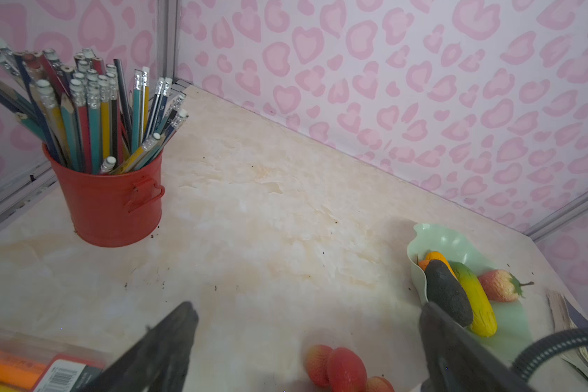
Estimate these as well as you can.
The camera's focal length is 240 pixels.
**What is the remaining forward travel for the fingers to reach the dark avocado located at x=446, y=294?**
roughly 180mm

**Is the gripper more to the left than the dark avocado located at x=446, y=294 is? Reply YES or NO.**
YES

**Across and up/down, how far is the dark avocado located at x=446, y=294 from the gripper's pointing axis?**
212mm to the right / 212mm down

